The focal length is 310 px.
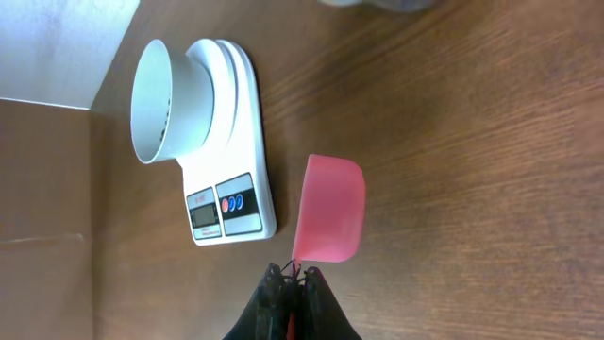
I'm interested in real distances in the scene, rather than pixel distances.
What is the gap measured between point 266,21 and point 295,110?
0.356ft

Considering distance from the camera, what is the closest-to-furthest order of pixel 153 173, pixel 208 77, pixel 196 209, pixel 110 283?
1. pixel 208 77
2. pixel 196 209
3. pixel 153 173
4. pixel 110 283

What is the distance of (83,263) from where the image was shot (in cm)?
88.9

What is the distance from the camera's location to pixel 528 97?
0.15m

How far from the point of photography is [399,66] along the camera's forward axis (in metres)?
0.20

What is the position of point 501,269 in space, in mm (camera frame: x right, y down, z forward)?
(104, 51, 156)

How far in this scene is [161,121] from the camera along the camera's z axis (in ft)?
1.16

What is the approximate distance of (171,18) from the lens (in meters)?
0.50

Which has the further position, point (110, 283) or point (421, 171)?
point (110, 283)

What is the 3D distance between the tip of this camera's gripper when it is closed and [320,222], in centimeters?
2.2

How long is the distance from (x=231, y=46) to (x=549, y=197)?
28.6 cm

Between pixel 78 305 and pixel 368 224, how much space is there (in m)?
0.99

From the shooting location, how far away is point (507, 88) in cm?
15.6

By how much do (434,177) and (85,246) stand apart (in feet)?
3.40

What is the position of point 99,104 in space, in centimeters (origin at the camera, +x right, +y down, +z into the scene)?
(-58.5, -19.1, 89.0)

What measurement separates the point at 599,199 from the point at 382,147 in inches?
4.32

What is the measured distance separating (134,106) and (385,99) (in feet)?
0.92

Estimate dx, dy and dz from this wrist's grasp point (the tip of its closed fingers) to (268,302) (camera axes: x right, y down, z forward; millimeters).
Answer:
(-7, -5, -26)

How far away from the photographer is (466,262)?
0.17 m

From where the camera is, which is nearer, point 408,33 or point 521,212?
point 521,212

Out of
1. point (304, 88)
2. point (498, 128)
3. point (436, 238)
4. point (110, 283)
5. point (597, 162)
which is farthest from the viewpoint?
point (110, 283)

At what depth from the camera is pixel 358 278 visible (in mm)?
219

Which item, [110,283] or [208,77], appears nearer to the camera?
[208,77]

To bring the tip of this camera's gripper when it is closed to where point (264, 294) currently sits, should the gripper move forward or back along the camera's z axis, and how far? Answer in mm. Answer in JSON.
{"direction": "back", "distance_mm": 22}

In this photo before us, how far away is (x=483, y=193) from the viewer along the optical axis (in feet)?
0.53

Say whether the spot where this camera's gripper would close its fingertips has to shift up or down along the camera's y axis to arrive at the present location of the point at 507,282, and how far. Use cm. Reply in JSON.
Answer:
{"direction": "down", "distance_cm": 2.2}

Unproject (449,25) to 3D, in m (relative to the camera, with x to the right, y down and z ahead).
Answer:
(0.088, -0.084, 0.177)
